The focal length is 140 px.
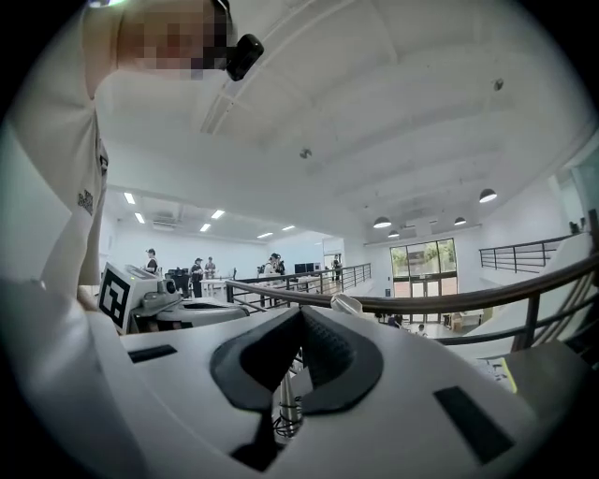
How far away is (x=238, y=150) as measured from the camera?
2442 mm

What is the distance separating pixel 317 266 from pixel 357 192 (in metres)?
2.960

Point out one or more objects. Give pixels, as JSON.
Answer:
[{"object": "lamp stem", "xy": [285, 403]}]

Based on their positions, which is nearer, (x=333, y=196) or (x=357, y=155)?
(x=357, y=155)

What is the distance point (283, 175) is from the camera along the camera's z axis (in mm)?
3320

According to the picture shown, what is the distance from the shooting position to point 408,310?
55.2 centimetres

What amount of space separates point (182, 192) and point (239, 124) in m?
1.544

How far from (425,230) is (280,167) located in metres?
6.220

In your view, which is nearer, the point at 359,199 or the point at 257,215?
the point at 257,215

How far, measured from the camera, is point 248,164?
2.645m

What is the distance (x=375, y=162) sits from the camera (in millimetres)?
3222

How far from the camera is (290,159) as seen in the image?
125.53 inches

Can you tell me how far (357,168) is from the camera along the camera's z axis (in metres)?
3.524

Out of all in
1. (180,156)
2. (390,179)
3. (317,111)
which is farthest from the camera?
(390,179)

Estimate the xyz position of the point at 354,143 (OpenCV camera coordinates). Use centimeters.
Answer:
(119.2, -211.7, 271.5)

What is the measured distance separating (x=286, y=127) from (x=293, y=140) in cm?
36.7

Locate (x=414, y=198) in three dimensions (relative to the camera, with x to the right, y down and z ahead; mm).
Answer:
(4292, -1481, 4422)

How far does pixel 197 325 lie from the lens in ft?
0.398
